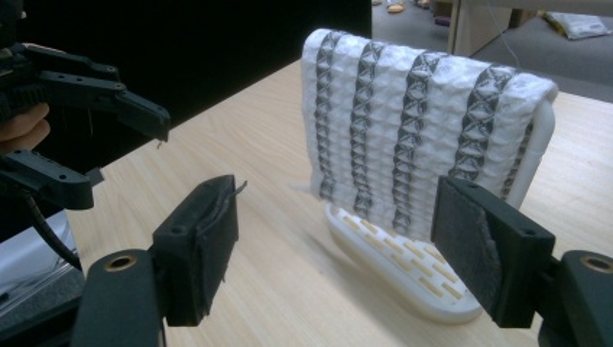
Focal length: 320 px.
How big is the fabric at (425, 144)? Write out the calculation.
Physical size ≈ 13.9 cm
Edges: (304, 118), (518, 165)
Size in pixels = √((518 - 304)² + (165 - 118)²) = 219 px
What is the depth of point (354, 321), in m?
0.260
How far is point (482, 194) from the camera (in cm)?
8.4
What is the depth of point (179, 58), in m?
1.132
